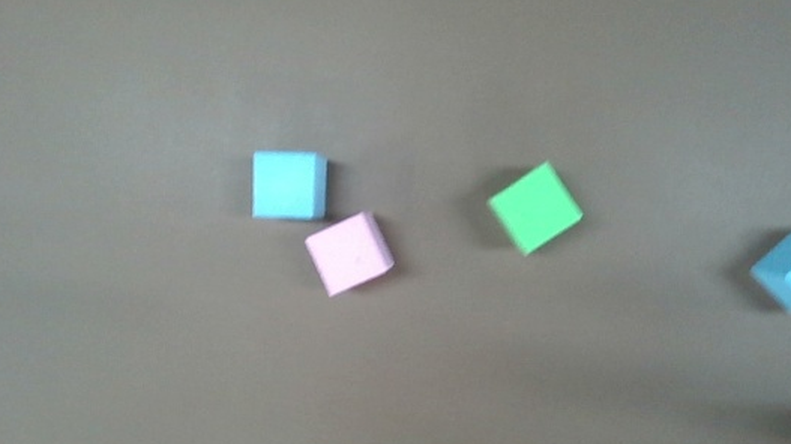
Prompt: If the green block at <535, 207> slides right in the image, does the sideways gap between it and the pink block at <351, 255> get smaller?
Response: no

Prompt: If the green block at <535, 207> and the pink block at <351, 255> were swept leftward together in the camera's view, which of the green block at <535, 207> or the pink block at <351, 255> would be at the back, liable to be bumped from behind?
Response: the green block

